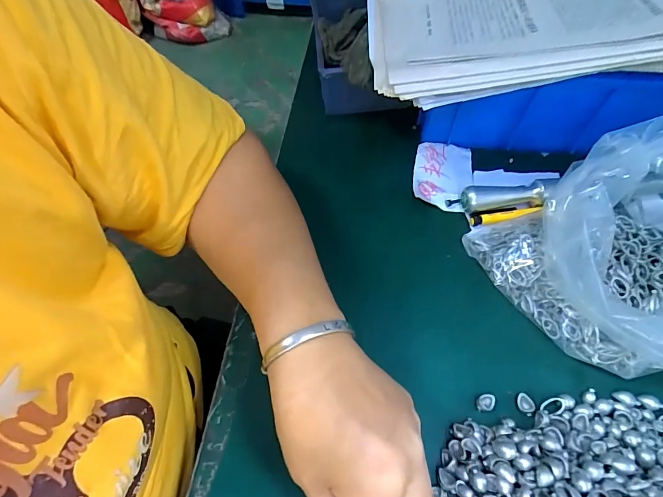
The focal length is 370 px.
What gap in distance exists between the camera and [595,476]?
201mm

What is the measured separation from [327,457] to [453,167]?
0.886ft

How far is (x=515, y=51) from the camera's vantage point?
25.8cm

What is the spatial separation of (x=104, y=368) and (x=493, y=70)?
29.1 cm

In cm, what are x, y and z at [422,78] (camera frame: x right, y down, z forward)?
(6.2, -11.5, 26.3)

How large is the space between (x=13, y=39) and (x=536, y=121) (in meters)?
0.34

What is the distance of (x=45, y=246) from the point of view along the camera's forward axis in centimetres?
15.4

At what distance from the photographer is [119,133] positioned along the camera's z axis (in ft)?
0.59

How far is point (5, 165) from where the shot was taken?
0.14 metres

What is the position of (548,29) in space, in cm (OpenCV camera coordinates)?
(14.7, -14.8, 26.5)

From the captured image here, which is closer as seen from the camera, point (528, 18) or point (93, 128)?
point (93, 128)

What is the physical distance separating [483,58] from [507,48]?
16mm

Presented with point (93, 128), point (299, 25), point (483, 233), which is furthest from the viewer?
point (299, 25)

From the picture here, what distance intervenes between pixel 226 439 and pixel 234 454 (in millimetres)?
11

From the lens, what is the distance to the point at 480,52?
10.45 inches

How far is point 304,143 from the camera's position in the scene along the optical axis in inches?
14.63

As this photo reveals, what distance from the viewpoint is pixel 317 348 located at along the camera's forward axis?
19.0cm

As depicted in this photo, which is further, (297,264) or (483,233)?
(483,233)

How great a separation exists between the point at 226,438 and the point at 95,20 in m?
0.24

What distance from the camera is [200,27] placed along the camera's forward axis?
195.7 centimetres

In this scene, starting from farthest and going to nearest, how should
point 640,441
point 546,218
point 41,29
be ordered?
point 546,218, point 640,441, point 41,29

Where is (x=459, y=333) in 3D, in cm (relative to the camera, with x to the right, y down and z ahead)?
(9.6, 6.5, 28.0)

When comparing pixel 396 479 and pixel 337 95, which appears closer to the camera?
pixel 396 479
